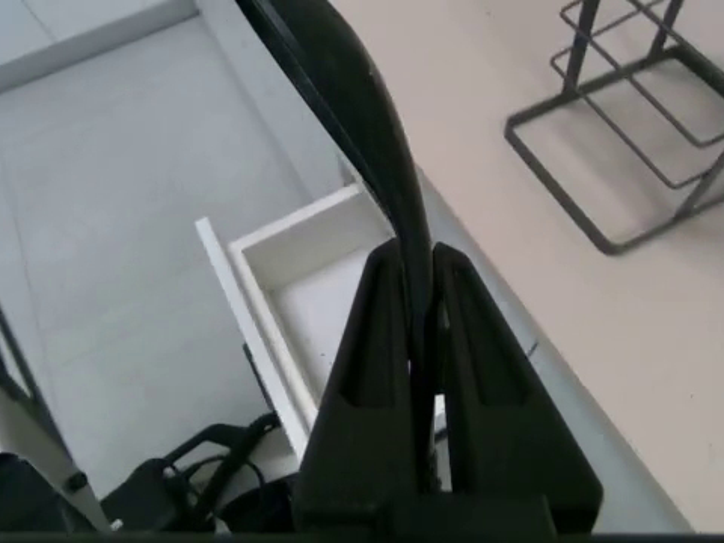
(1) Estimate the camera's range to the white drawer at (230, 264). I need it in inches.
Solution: Looks like 24 in.
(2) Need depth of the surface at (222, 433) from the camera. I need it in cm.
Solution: It's 84 cm away.
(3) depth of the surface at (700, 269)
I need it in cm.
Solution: Looks like 28 cm.
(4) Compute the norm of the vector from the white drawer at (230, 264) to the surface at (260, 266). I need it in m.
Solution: It's about 0.09 m.
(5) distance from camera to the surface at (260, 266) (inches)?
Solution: It's roughly 27 in from the lens.
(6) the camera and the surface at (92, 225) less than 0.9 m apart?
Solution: no
